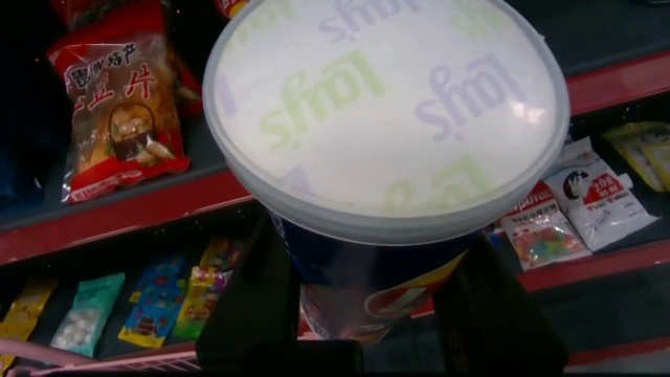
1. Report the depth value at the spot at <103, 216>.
426 millimeters
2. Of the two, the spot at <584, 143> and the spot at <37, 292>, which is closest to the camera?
the spot at <584, 143>
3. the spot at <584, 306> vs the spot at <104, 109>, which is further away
the spot at <584, 306>
